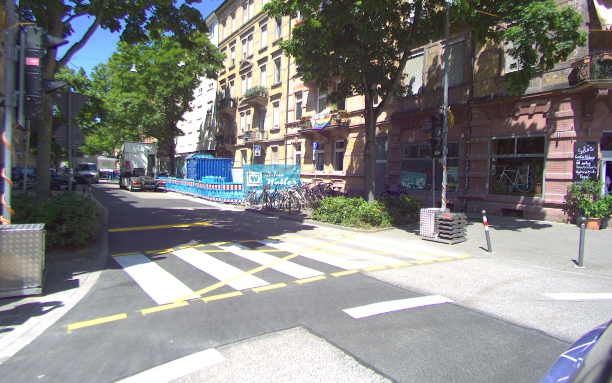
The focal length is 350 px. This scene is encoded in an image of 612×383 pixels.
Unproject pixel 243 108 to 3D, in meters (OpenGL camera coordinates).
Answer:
(-5.63, 7.12, -31.02)

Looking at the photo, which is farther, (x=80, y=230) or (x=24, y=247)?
(x=80, y=230)

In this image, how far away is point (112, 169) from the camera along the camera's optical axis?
91.3 feet

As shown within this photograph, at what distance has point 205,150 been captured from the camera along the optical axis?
1502 inches

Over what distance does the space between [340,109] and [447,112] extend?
6.75 metres

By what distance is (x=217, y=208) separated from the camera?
15.7 meters

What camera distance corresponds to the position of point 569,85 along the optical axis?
1178 cm

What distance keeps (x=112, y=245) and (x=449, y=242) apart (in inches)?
309

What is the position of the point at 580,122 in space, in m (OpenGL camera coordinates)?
(9.12, 2.22, -12.03)

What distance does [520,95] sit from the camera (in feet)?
43.0

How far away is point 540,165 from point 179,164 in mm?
22637

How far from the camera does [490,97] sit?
13.8 meters

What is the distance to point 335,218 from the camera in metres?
11.3

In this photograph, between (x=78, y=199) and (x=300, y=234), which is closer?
(x=300, y=234)

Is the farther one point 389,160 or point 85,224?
point 389,160

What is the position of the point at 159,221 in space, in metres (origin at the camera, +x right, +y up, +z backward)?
(-4.52, -0.88, -10.64)

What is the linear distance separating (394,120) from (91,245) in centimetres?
1460

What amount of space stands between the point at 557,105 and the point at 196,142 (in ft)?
117

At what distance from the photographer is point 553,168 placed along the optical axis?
12347 mm

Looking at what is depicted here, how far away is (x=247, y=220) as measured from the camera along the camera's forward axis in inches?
469

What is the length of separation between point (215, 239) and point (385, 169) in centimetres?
1214

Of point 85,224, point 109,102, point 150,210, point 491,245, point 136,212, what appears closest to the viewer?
point 491,245

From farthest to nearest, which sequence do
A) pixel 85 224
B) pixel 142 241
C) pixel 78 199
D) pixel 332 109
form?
pixel 332 109 → pixel 78 199 → pixel 85 224 → pixel 142 241
